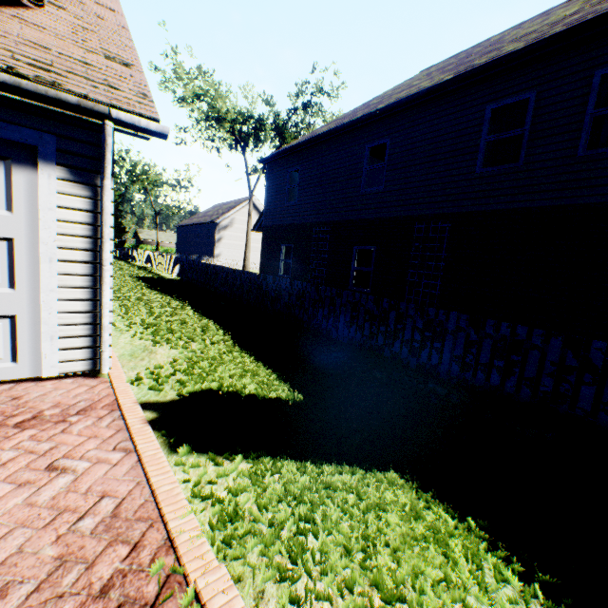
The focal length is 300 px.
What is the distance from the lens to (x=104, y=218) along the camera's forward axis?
396 centimetres

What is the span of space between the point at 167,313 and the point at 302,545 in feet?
21.7

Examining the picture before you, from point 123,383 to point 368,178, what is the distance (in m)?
12.8

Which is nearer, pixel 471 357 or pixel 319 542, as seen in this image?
pixel 319 542

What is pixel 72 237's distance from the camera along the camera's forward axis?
12.8ft

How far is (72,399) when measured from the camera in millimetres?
3680

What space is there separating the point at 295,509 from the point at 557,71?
947 cm

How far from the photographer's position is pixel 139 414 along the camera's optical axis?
3393mm

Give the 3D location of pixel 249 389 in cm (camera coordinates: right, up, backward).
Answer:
(-74, -117, -414)

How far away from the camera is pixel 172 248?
61.7m

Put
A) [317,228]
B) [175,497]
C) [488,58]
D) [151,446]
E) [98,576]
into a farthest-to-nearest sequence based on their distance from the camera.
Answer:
[317,228] → [488,58] → [151,446] → [175,497] → [98,576]

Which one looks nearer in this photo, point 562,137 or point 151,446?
point 151,446

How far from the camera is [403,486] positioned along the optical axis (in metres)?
2.75

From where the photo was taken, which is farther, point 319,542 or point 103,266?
point 103,266

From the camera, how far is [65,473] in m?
2.55

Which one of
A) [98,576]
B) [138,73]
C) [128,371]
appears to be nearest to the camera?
[98,576]

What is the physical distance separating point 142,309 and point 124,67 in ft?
18.1

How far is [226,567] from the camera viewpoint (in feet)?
6.13

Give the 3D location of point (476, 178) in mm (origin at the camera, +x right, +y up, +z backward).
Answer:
(4420, 3227, -7793)

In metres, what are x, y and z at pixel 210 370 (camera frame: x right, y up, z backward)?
(-1.45, -1.03, -4.72)

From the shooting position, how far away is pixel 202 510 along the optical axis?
2.31 meters

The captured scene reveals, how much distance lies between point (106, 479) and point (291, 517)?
1.58 metres

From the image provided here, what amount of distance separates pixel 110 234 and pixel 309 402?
11.5ft
